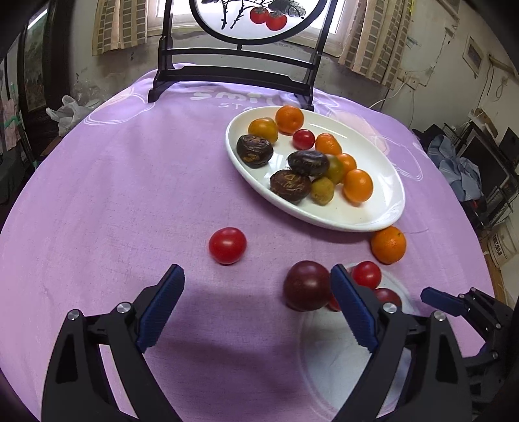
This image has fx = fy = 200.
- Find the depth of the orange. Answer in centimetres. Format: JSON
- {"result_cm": 17.2}
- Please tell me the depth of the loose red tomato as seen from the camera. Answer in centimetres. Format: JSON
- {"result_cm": 14.8}
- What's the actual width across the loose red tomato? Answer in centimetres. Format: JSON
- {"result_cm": 3.1}
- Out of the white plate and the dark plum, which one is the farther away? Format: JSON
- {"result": "white plate"}
